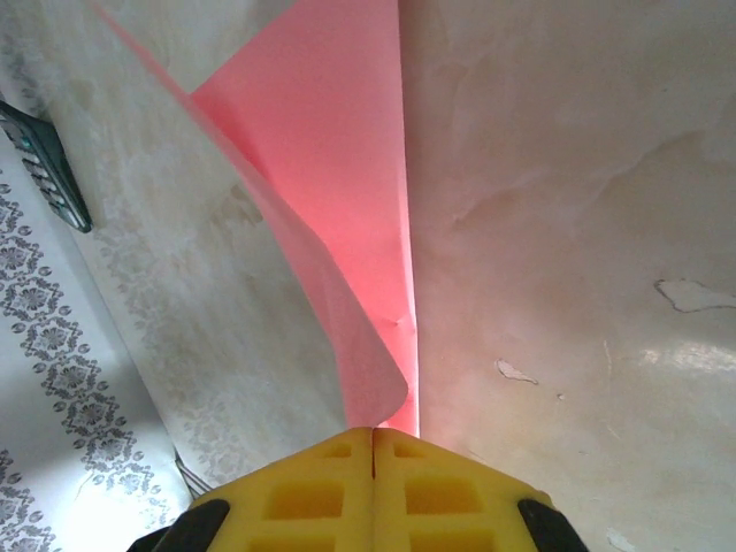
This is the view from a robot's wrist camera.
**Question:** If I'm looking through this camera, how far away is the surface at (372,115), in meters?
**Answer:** 0.128 meters

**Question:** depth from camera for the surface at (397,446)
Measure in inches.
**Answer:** 3.2 inches

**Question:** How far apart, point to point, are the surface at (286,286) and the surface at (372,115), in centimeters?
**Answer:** 10.1 centimeters

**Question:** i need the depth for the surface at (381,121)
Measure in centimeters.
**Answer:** 12.6 centimeters

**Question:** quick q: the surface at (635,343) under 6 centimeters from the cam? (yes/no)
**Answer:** No

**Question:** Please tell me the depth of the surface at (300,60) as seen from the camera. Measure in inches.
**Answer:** 5.5 inches

